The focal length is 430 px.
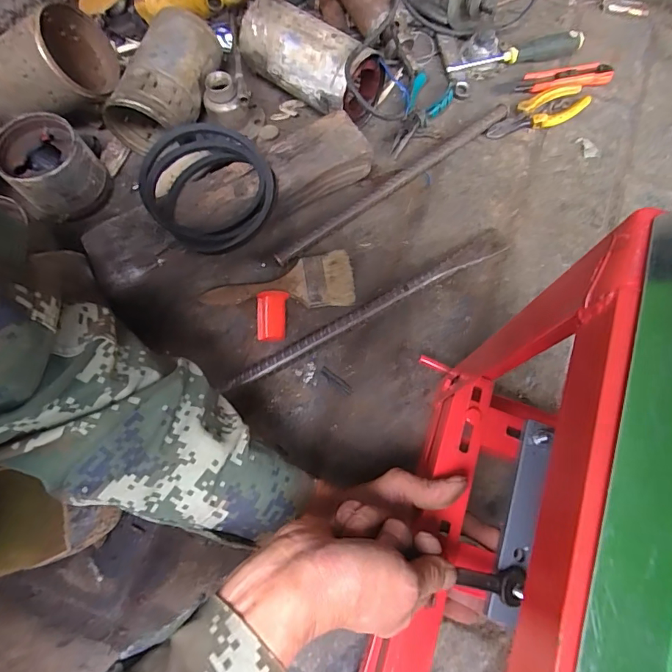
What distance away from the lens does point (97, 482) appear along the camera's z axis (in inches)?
12.49

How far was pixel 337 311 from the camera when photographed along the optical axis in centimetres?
54.2

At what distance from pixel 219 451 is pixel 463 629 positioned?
1.072ft

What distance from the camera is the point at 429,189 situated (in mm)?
594

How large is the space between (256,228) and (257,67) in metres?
0.301

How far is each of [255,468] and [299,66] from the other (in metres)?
0.511

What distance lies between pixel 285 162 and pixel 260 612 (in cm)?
47.0

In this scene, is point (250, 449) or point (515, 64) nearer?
point (250, 449)

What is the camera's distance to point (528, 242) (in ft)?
1.859

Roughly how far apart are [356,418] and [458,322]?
0.175 metres

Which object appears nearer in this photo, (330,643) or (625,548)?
(625,548)

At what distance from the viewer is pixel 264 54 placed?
604 millimetres

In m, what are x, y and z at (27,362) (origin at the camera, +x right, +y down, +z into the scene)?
(-0.171, 0.015, 0.250)

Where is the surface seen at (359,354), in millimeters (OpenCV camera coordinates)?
(29, 22, 529)

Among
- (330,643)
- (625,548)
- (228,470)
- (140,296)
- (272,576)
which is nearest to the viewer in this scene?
(625,548)

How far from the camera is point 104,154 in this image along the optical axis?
2.056 feet

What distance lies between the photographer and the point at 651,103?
630mm

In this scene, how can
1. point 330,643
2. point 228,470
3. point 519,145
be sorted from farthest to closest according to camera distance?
1. point 519,145
2. point 330,643
3. point 228,470

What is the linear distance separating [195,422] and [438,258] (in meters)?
0.368

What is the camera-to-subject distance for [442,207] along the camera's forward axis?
586 mm

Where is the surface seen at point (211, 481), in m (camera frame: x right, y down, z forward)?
(-0.094, 0.110, 0.333)

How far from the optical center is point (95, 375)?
29.9cm
